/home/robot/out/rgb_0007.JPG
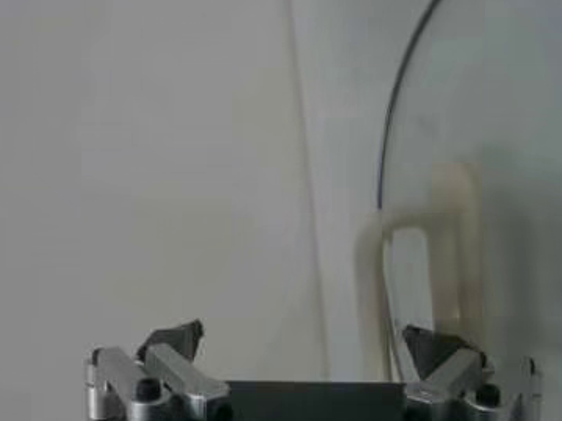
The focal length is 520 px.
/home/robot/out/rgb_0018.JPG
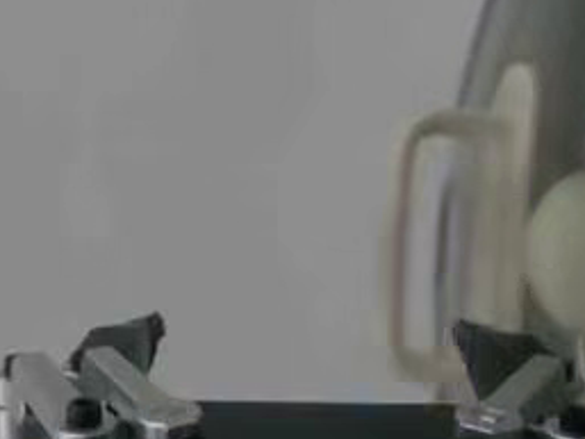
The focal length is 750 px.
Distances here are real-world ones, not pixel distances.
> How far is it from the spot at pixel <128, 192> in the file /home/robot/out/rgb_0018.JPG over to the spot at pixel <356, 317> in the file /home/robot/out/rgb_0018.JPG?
20.3 centimeters
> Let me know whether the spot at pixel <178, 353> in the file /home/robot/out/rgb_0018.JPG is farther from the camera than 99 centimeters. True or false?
False
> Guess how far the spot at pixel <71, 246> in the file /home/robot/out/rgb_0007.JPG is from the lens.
50.3 centimeters
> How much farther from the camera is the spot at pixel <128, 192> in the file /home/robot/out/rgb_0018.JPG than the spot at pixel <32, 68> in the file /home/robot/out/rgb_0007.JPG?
8.3 centimeters
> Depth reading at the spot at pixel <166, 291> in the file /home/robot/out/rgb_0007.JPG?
52.0 centimeters
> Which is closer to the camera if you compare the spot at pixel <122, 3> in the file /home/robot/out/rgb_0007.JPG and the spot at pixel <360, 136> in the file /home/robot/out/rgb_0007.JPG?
The spot at pixel <360, 136> in the file /home/robot/out/rgb_0007.JPG
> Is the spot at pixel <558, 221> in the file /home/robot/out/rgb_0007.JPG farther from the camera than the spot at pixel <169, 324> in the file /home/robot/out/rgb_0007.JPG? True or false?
False
